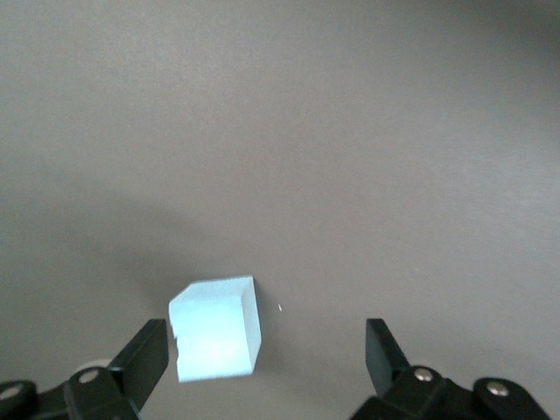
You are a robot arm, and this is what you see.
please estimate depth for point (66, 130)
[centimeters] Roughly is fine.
Close to 31 centimeters.
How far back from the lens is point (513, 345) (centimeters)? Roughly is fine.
About 31 centimeters.
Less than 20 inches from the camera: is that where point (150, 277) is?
yes
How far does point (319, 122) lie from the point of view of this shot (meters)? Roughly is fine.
Approximately 0.30 meters.
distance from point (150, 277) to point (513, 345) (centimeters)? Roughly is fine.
They're about 34 centimeters apart.
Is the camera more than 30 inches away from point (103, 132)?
no
